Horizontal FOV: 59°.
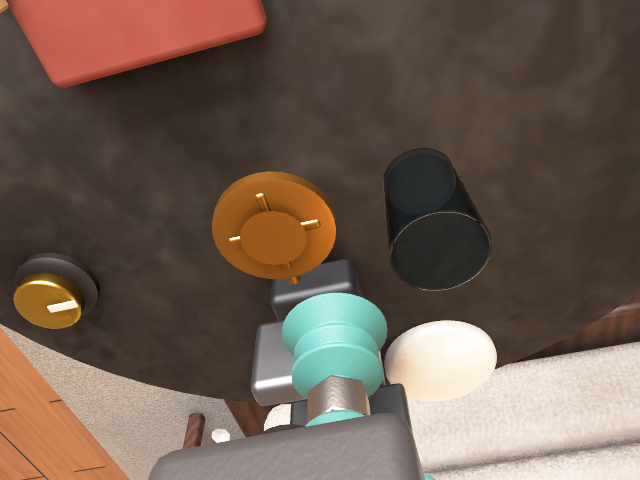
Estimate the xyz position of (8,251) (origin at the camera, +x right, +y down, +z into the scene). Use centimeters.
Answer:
(-28.7, 1.1, 51.9)

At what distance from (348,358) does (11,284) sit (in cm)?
52.3

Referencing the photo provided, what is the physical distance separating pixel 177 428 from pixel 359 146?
178.6cm

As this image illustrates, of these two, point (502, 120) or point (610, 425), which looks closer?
point (502, 120)

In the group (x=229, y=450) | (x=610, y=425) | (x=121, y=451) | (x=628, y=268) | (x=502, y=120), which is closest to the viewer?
(x=229, y=450)

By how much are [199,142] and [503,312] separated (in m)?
0.342

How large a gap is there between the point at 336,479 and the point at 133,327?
56.0cm

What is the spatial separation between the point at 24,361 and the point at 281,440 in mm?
2010

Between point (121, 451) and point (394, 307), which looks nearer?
point (394, 307)

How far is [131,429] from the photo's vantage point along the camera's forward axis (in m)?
1.992

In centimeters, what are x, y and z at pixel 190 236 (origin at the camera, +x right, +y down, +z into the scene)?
(-11.7, -0.3, 51.1)

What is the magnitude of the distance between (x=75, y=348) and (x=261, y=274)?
28.5 cm

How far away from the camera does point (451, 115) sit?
44.2cm

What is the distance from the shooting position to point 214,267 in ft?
1.748

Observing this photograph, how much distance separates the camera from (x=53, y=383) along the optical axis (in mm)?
1839

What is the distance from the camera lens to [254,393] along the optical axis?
444mm

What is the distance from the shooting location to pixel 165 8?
0.367 metres

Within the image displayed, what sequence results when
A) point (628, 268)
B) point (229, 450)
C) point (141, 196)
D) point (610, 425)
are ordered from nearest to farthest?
point (229, 450)
point (141, 196)
point (628, 268)
point (610, 425)

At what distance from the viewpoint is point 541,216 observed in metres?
0.501

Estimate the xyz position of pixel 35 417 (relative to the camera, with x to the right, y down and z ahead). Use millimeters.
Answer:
(-998, 623, 1977)

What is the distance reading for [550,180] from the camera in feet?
1.569

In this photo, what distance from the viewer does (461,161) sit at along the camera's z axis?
0.467 meters

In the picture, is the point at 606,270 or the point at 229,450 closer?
the point at 229,450
